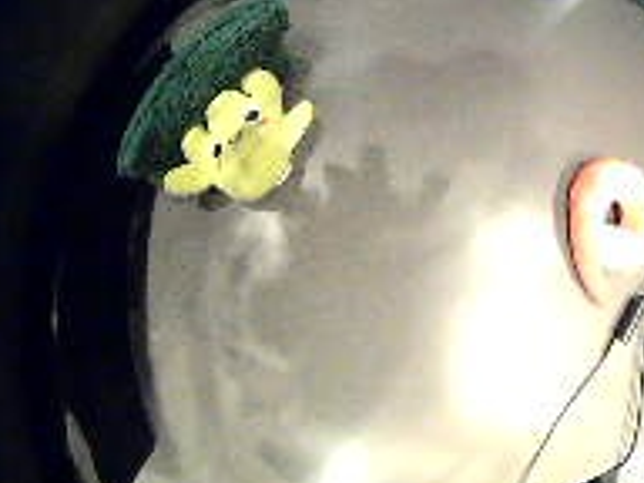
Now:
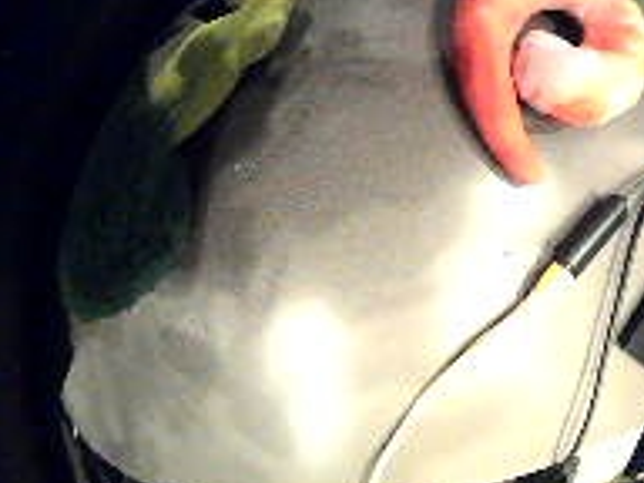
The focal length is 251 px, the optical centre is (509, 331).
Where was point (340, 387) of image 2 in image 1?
[521, 424]
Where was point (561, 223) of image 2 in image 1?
[615, 315]
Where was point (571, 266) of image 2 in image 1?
[624, 340]
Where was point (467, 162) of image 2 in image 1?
[578, 300]
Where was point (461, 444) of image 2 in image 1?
[572, 451]
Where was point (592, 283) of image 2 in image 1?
[631, 345]
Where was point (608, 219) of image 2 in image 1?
[639, 309]
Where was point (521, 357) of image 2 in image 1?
[601, 391]
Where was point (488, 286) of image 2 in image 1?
[587, 357]
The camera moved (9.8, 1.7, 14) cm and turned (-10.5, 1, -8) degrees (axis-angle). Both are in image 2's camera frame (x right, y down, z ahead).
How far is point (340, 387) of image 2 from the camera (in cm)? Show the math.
Same point in image 1: (521, 424)
Lens distortion: too large to triangulate
Estimated depth ≈ 13.0 cm
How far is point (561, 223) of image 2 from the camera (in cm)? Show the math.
Same point in image 1: (615, 315)
Lens distortion: too large to triangulate
Estimated depth ≈ 15.4 cm
